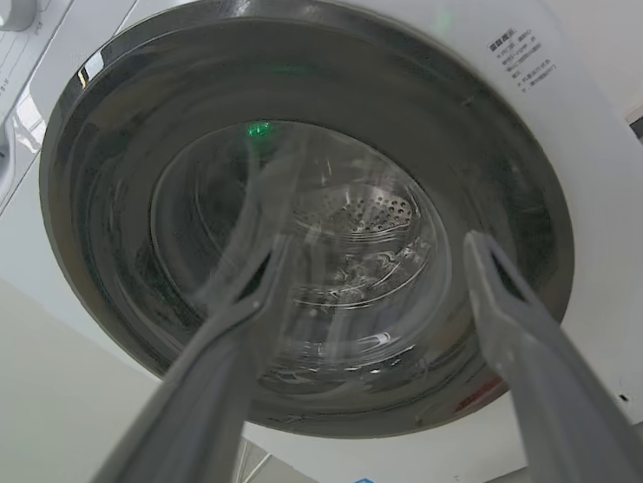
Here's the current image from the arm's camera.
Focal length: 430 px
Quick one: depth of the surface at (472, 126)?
297 millimeters

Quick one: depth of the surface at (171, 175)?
420 millimeters

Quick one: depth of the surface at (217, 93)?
349 millimeters

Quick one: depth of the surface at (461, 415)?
465 millimeters

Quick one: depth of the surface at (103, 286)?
479 millimeters

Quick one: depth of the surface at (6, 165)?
478 millimeters

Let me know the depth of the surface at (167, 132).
384 millimeters

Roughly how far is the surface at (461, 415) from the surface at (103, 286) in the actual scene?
408 millimeters

